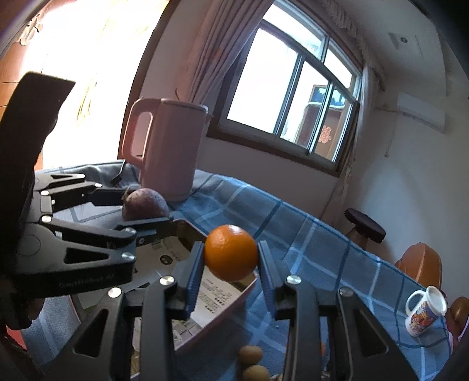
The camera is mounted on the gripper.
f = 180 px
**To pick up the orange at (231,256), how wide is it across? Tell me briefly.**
Something like 34 mm.

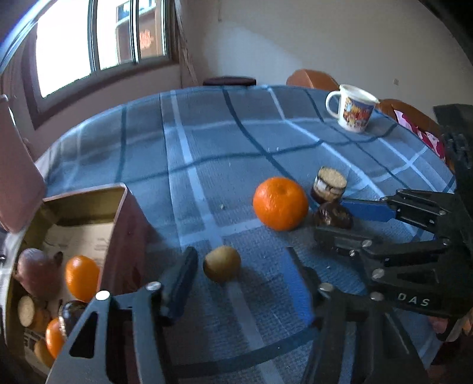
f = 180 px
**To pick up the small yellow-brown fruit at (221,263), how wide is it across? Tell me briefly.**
Something like 27 mm.

